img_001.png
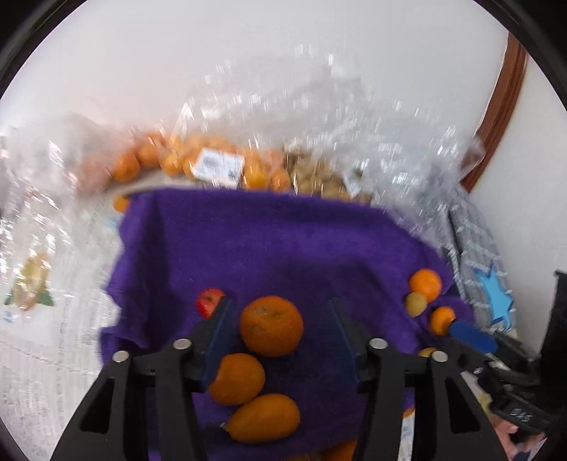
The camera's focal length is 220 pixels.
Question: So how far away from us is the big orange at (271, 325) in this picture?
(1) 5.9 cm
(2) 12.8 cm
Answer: 2

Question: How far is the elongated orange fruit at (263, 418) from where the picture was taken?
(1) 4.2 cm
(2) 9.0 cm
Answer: 2

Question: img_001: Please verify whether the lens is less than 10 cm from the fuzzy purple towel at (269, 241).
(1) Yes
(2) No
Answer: 2

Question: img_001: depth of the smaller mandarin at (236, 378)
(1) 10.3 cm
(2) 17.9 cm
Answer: 1

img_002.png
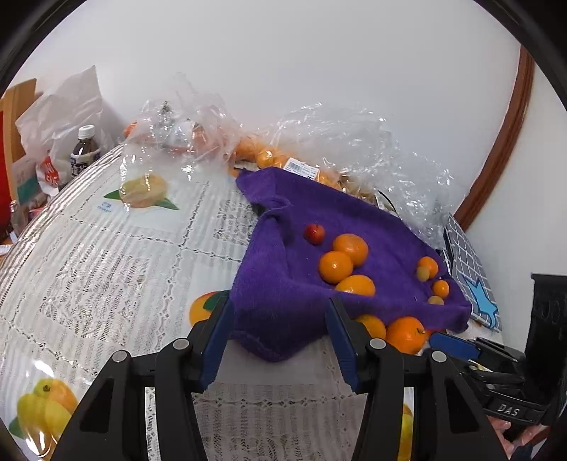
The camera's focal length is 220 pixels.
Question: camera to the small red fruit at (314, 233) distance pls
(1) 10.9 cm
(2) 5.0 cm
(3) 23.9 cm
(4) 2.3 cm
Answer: 3

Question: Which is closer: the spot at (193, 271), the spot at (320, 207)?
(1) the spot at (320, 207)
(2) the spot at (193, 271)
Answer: 2

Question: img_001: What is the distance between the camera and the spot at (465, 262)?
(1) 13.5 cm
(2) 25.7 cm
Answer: 2

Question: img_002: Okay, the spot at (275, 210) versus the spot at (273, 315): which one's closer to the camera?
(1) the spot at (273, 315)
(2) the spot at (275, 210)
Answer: 1

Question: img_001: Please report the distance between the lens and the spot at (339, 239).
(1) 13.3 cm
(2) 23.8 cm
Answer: 2

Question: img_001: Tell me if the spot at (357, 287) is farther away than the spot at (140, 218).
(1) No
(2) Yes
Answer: 2

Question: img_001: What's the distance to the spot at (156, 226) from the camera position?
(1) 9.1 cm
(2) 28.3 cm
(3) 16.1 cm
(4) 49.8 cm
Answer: 3

